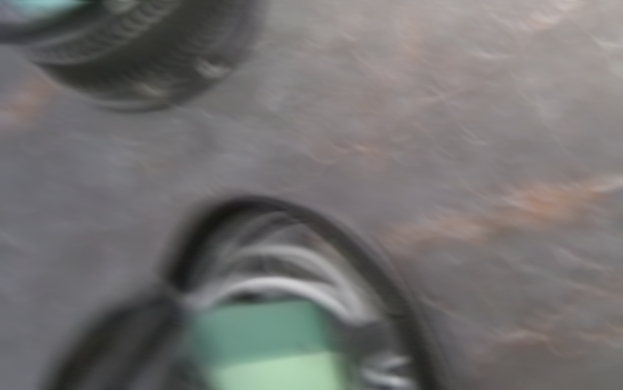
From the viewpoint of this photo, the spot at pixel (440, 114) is 139 mm away.
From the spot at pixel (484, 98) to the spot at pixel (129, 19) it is 92 mm.
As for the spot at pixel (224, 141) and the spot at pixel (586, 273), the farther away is the spot at pixel (224, 141).
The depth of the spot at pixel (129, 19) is 146 mm.
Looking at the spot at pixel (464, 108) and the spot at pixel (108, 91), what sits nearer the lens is the spot at pixel (464, 108).
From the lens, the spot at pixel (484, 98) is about 135 mm away.
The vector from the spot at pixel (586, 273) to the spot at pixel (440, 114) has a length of 58 mm.
